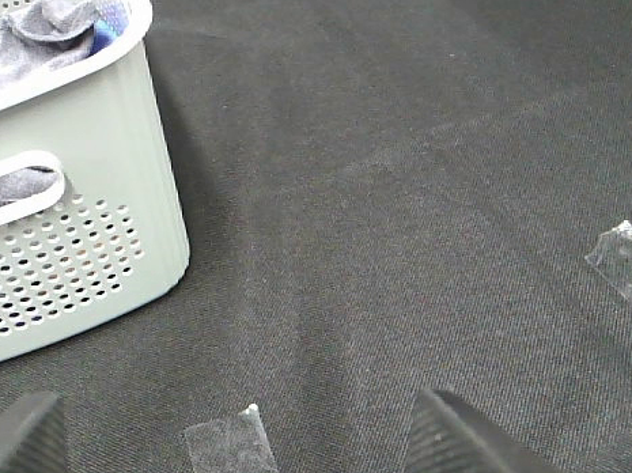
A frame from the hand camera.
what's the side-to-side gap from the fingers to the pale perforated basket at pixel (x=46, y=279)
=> 0.106 m to the left
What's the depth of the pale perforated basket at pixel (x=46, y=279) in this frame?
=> 0.393 m
